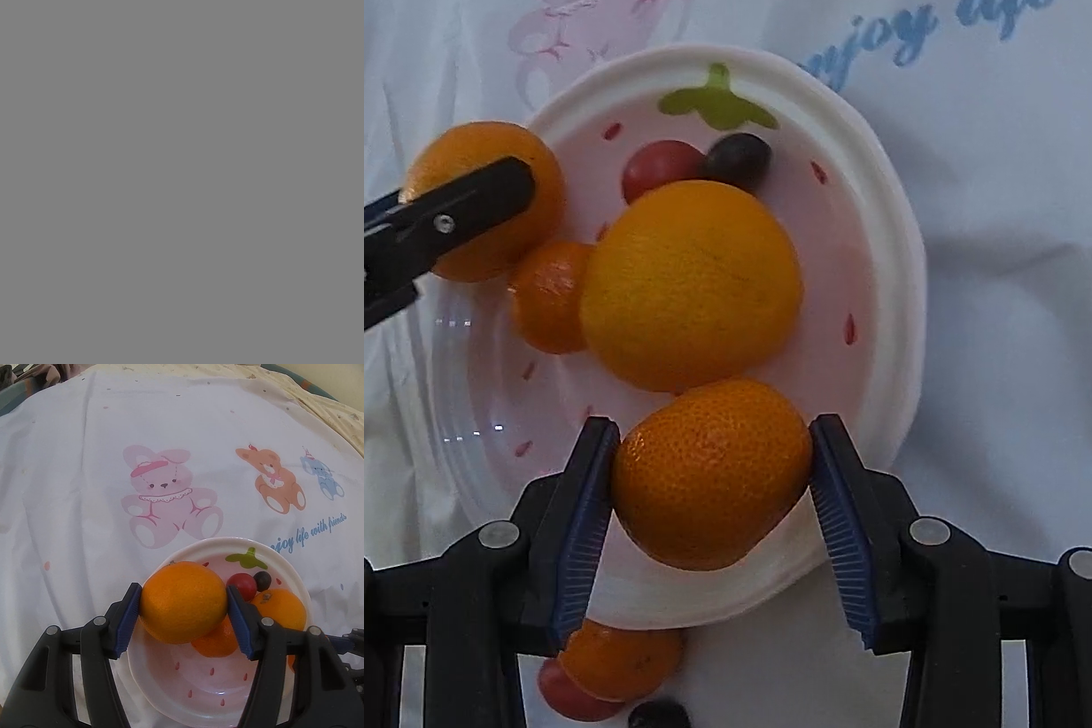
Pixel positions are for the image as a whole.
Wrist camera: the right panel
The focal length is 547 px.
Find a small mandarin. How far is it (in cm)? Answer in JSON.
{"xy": [549, 296], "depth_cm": 17.4}
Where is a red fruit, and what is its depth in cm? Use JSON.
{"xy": [574, 694], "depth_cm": 16.1}
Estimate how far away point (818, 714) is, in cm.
12.4
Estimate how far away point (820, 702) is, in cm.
12.5
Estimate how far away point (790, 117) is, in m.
0.161
